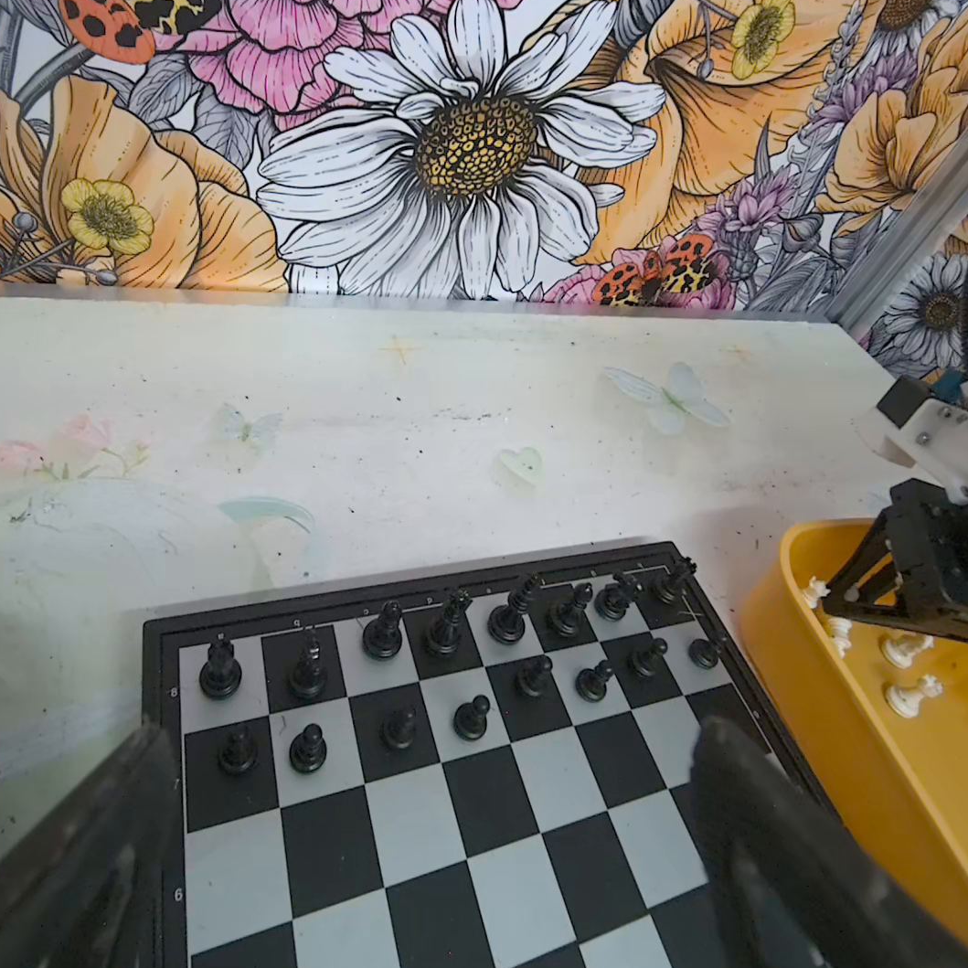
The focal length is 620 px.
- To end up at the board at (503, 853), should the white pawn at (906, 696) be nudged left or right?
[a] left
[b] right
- a
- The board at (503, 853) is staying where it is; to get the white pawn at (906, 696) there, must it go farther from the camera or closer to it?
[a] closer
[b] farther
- a
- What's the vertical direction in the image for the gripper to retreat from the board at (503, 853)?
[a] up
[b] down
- a
